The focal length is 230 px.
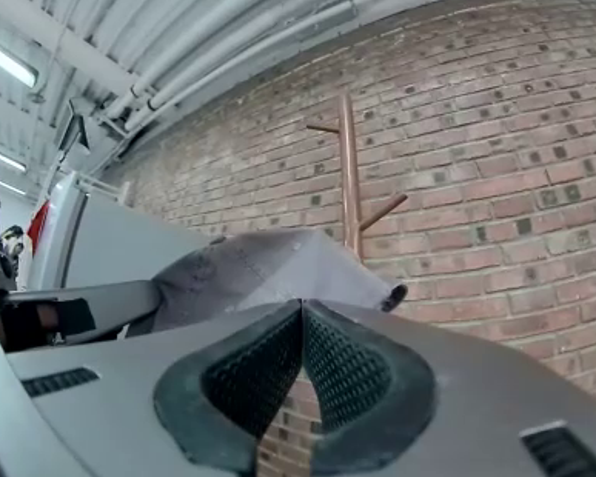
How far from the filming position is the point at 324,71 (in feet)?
2.900

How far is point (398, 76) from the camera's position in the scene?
68.6cm

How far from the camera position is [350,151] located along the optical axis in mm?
408

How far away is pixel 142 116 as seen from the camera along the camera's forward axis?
1.412m

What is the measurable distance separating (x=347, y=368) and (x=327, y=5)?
1.353 metres

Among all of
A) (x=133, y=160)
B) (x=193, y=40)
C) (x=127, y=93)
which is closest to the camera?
(x=193, y=40)

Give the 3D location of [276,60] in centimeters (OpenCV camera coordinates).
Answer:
(-13.2, -102.9, 110.1)

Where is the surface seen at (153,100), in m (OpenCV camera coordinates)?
(-1.045, -0.922, 1.293)

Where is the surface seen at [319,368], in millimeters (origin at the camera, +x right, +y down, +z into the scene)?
(9, 57, 100)

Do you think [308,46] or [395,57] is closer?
[395,57]

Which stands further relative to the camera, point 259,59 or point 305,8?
point 259,59

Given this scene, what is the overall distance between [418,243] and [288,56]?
3.956 ft

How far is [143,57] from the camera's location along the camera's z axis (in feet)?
4.191

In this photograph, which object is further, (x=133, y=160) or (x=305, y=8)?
(x=133, y=160)

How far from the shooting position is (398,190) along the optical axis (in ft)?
2.054

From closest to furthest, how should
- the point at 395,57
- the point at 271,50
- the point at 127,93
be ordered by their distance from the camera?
the point at 395,57 < the point at 271,50 < the point at 127,93

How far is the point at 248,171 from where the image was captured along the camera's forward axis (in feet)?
3.173

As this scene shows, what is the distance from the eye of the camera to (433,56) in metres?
0.620

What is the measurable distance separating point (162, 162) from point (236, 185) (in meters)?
0.931

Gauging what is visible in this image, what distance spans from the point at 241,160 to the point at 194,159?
0.424 m

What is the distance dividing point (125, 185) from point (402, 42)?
208.4 cm

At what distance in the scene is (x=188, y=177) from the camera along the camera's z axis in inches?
48.32

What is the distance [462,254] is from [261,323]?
59.6 cm
